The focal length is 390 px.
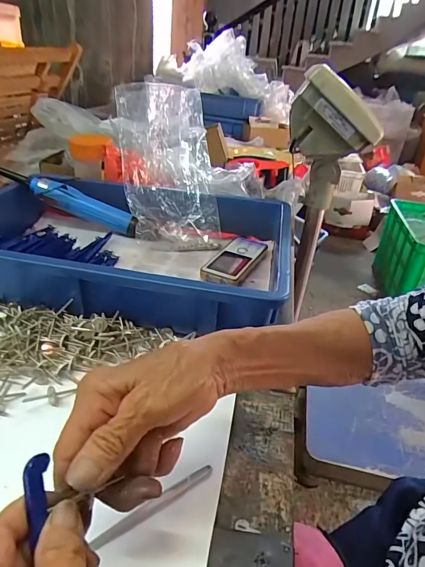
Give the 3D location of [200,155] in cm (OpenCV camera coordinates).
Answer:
(-2.0, -21.7, 66.6)

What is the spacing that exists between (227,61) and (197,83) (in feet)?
0.668

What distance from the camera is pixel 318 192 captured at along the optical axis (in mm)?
822

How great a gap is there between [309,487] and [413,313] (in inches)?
34.71

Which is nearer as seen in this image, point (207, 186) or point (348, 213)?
point (207, 186)

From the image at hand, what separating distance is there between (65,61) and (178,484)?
1717mm

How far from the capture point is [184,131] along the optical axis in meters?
0.660

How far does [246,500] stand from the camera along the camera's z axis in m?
0.283

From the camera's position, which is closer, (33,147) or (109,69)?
(33,147)

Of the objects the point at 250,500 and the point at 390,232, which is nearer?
the point at 250,500

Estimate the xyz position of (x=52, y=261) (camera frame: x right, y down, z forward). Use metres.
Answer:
(-0.166, -0.023, 0.407)

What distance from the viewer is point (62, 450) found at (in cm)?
21.6

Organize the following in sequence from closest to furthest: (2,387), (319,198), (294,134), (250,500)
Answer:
(250,500)
(2,387)
(294,134)
(319,198)

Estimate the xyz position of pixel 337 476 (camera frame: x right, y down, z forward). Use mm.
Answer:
(317, 488, 991)

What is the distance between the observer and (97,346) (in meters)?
0.390

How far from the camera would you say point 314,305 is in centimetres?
193.1

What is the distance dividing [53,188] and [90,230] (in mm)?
87

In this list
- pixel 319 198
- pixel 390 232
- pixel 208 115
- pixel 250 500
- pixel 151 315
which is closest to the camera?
pixel 250 500

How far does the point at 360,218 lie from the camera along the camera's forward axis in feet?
8.799

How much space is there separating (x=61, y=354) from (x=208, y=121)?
63.93 inches

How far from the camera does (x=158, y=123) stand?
0.634 metres

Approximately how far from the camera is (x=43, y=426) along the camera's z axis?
32.5 cm
